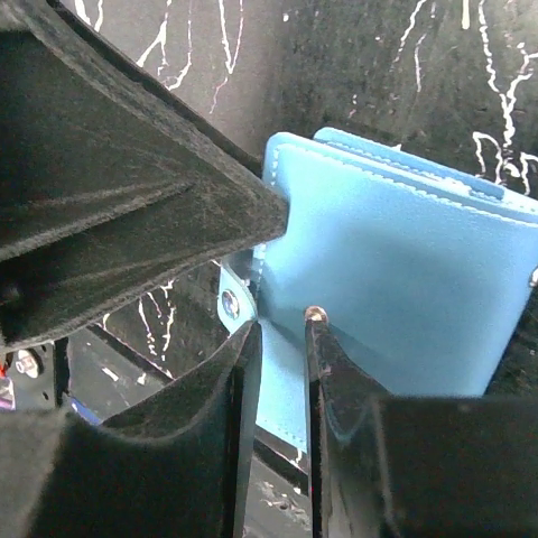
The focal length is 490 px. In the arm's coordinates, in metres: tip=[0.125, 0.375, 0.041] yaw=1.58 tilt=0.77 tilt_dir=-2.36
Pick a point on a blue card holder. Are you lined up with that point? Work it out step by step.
Blue card holder: at (411, 249)
Where the gripper would land if it went straight down: (295, 321)
Offset right in the picture ≈ 0.036 m
Offset up in the picture ≈ 0.030 m
Picture right, in the arm's axes = (cos(yaw), sin(yaw)) = (cos(1.58), sin(1.58)) = (-0.009, 1.000)
Picture up, in the arm's axes = (-sin(yaw), cos(yaw)) = (-1.000, -0.009)
Move = offset right × picture right + offset up × picture up = 0.036 × (-0.009, 1.000) + 0.030 × (-1.000, -0.009) = (-0.030, 0.036) m
Goal = tip + move = (0.125, 0.375) + (-0.030, 0.036) = (0.095, 0.411) m
Length of the move = √((-0.030)² + 0.036²) = 0.047 m
Lined up (within 0.02 m)? 0.047 ≥ 0.02, so no
